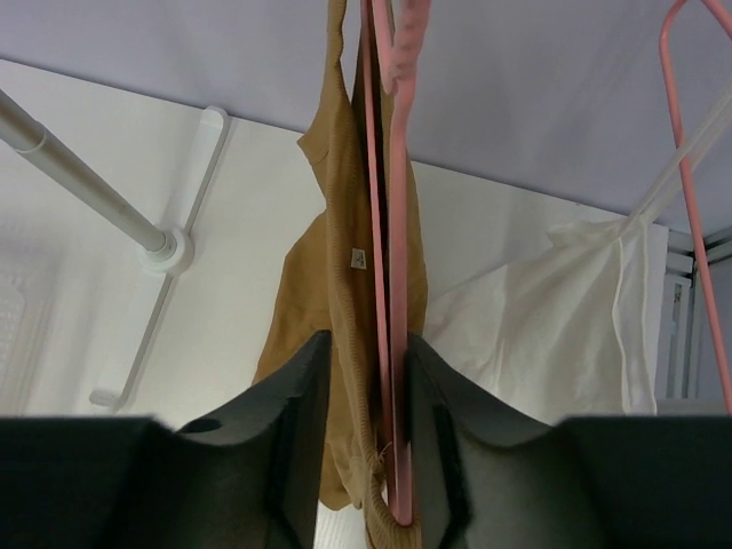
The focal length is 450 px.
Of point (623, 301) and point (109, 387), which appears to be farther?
point (109, 387)

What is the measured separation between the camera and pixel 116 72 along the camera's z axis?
545 mm

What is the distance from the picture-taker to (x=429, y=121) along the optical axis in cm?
48.3

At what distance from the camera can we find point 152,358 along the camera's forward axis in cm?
49.4

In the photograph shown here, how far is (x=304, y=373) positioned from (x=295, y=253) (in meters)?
0.432

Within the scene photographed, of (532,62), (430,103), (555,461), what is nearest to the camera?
(555,461)

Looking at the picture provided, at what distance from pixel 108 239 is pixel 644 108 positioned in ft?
1.895

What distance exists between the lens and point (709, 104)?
36.6 centimetres

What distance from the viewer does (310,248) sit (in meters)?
0.524

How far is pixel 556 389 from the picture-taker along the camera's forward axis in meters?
0.391

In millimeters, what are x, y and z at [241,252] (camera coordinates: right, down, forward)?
(-152, -32, 529)

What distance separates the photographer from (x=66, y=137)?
557 millimetres

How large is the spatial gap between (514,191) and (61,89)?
59.8cm

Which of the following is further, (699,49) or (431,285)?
(431,285)

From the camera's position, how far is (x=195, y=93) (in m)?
0.545

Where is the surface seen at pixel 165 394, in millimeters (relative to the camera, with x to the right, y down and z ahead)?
(-224, 125, 485)

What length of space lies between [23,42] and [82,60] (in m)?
0.074
